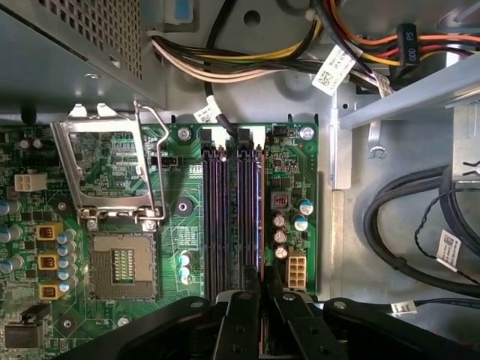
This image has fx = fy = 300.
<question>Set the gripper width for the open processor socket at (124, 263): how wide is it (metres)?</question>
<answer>0.039 m</answer>
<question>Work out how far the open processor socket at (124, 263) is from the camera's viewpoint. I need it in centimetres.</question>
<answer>18.0 cm</answer>
